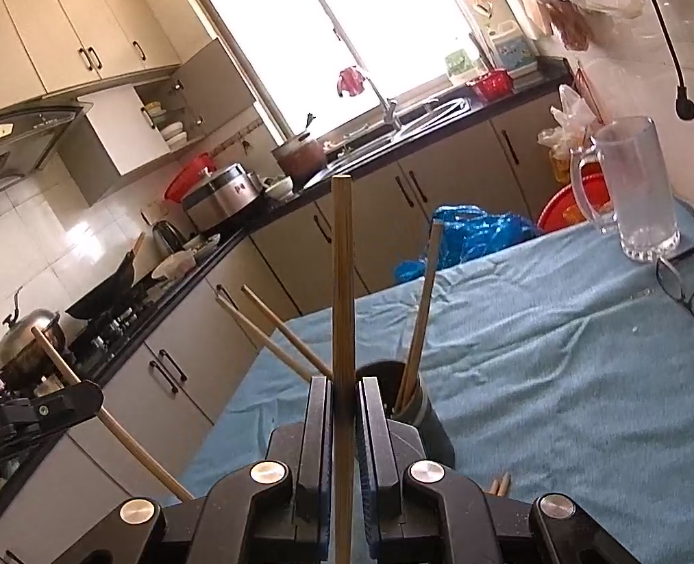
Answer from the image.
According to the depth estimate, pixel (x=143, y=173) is 1.89 m from the camera.
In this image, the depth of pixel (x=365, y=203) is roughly 1.58 m.
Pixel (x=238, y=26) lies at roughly 1.92 m from the camera.
